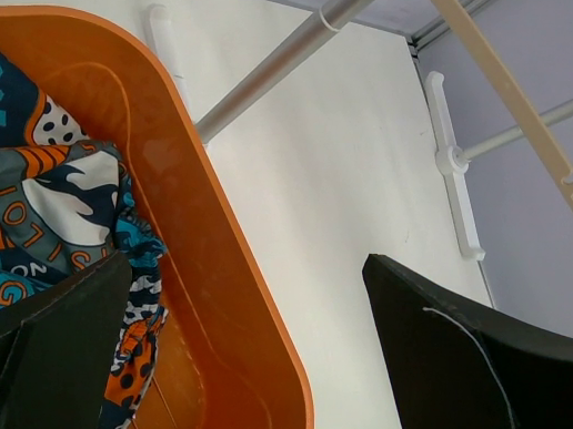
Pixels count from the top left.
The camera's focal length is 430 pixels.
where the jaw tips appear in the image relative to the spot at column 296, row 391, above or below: Above.
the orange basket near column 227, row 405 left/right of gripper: Left.
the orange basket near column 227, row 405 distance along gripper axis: 0.037 m.
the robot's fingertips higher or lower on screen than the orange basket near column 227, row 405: Higher.
